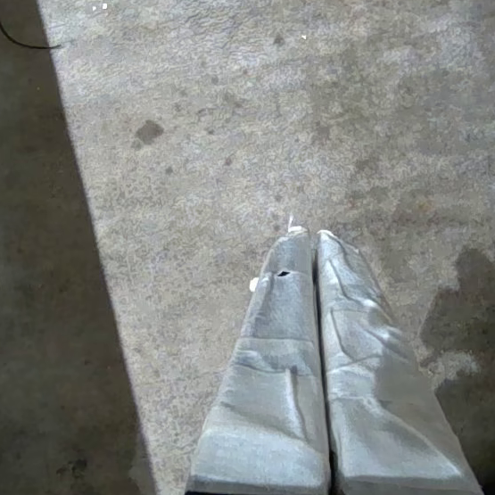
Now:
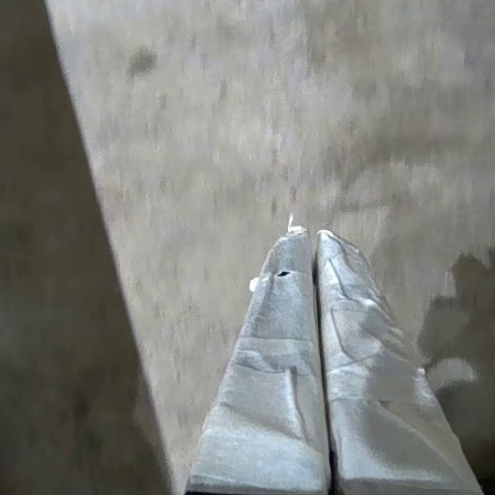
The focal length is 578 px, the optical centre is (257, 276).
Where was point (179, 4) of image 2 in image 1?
[187, 77]
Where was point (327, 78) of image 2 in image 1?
[331, 154]
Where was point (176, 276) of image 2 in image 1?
[176, 340]
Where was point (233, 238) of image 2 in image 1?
[233, 306]
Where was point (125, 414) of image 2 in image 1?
[122, 471]
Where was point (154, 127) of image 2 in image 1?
[159, 197]
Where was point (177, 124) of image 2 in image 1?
[182, 194]
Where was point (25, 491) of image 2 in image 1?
out of view
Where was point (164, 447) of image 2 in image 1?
out of view
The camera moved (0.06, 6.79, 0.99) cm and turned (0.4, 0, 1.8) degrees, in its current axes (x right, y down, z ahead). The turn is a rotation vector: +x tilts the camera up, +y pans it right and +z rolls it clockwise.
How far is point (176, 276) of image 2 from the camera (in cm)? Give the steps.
Same point in image 1: (176, 340)
Lens distortion: small
Without the rotation = (176, 340) rotated by (-0.4, 0, -1.8) degrees = (178, 347)
Shift in y = 347 - 276 = 71 px
Pixels from centre = 347 - 276 = 71 px
Depth = (focal length · move down - pixels from centre · move ahead) / shift = (578 · 6.79 - 71 · 0.99) / 71 = (3924.62 - 70.29) / 71 = 3854.33 / 71 = 54.3 cm
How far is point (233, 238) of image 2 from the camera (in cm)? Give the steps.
Same point in image 1: (233, 306)
Lens distortion: small
Without the rotation = (233, 306) rotated by (-0.4, 0, -1.8) degrees = (234, 311)
Shift in y = 311 - 238 = 73 px
Pixels from centre = 311 - 276 = 35 px
Depth = (focal length · move down - pixels from centre · move ahead) / shift = (578 · 6.79 - 35 · 0.99) / 73 = (3924.62 - 34.65) / 73 = 3889.97 / 73 = 53.3 cm
